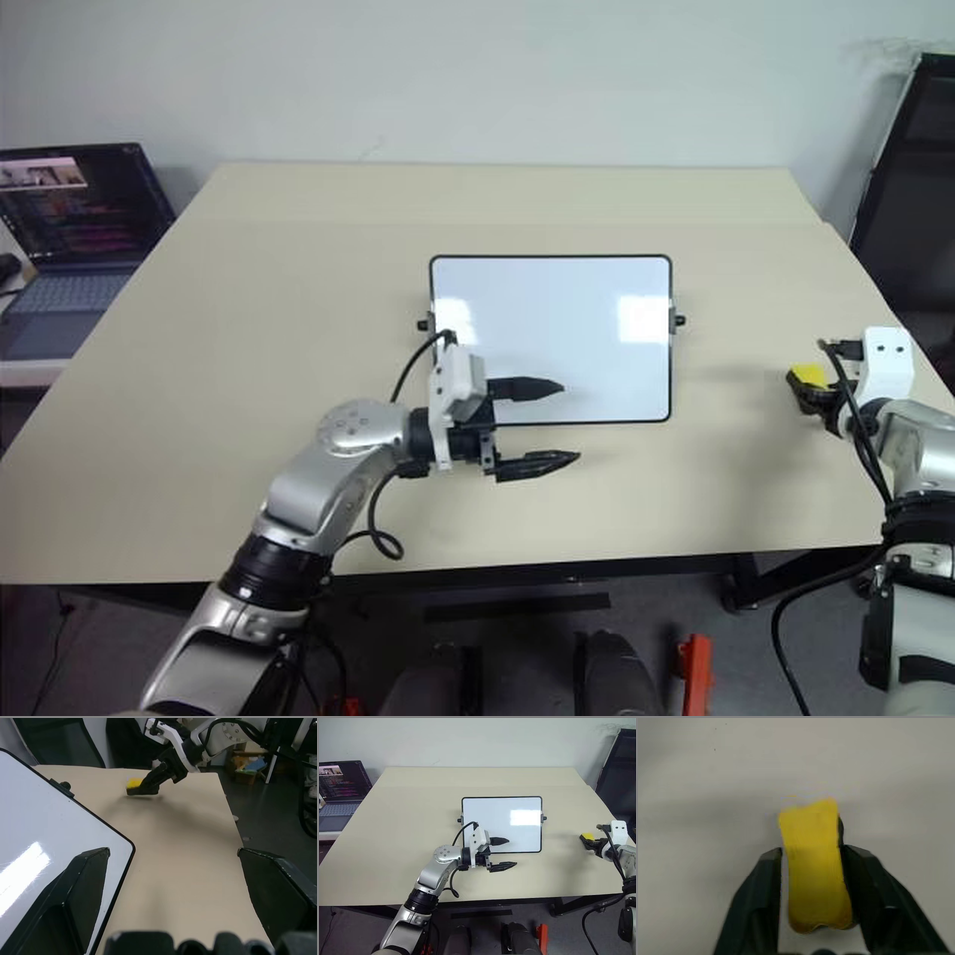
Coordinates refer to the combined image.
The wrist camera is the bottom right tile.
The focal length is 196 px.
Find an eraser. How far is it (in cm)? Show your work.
Position in the image: (814, 861)
Endpoints: (805, 806), (823, 926)
Size in pixels = sqrt((823 - 805)**2 + (926 - 806)**2) = 121 px
Real size ~ 5.6 cm
Distance = focal length * real size / size in pixels = 196 * 5.6 / 121 = 9.1 cm
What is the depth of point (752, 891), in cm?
6.6
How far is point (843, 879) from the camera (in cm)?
8.7
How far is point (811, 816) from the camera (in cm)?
9.7
